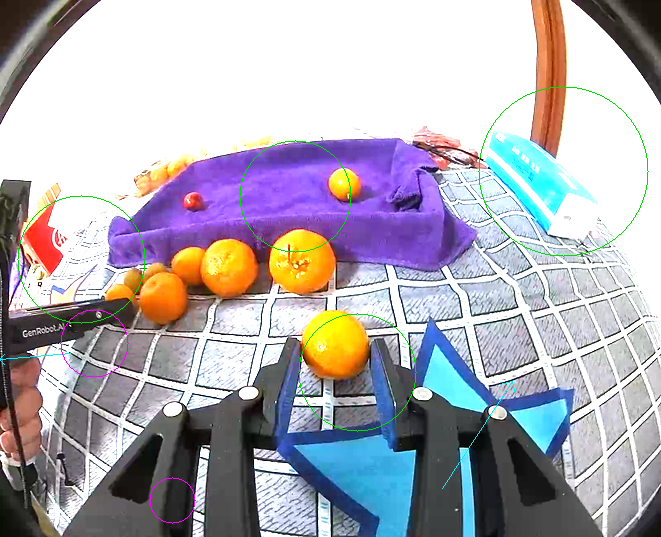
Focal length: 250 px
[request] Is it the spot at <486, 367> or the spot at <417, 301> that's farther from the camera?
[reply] the spot at <417, 301>
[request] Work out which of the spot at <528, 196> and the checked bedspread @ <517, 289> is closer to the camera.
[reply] the checked bedspread @ <517, 289>
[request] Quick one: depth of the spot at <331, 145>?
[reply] 0.31 m
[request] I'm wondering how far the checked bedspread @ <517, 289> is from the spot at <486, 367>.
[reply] 0.06 m
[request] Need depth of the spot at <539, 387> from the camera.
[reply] 0.10 m
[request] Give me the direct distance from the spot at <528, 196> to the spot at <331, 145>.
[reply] 0.26 m
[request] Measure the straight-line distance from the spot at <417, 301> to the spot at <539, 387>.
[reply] 0.10 m
